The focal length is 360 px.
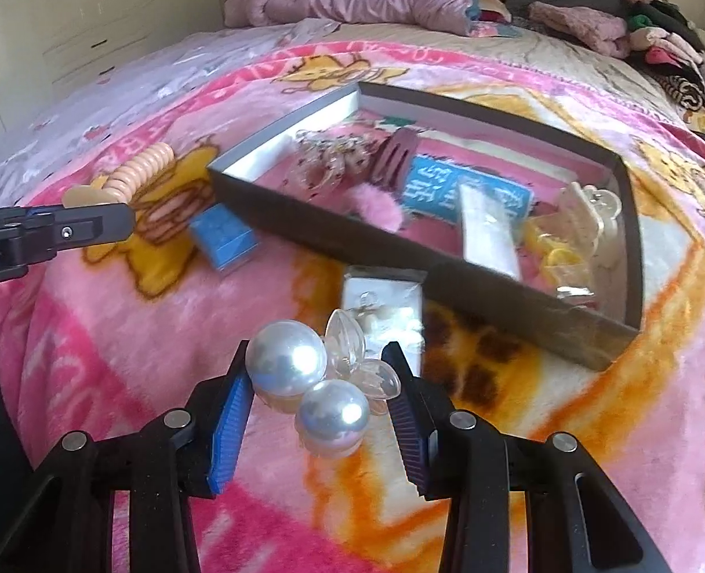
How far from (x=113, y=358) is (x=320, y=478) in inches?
5.73

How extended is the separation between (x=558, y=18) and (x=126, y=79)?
1.699 m

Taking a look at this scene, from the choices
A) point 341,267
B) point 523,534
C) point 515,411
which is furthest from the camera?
point 341,267

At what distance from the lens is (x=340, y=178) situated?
262 millimetres

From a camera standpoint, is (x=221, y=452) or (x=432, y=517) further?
(x=432, y=517)

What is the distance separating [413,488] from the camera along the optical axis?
0.141 meters

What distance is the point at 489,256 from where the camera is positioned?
0.199 meters

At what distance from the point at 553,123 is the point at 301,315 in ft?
1.398

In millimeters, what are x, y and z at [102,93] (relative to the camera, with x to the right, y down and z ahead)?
(-677, -527, 691)

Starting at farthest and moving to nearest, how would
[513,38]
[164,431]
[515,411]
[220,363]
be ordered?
[513,38], [220,363], [515,411], [164,431]

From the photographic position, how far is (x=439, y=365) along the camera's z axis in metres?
0.177

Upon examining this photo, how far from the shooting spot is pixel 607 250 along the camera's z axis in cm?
20.0

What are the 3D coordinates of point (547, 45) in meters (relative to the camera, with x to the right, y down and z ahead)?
(0.728, -0.833, 0.913)

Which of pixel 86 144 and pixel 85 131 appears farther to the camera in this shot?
pixel 85 131

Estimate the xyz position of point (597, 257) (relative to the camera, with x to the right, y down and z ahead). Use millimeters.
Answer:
(171, -17, 204)

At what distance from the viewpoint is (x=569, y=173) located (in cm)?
29.0

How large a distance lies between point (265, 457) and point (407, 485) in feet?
0.218

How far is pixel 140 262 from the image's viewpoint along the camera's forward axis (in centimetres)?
23.2

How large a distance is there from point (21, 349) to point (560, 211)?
0.430m

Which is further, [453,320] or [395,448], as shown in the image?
[453,320]

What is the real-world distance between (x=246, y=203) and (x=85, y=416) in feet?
0.591

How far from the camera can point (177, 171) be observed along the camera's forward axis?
30.5 cm

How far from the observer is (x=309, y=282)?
0.213 m
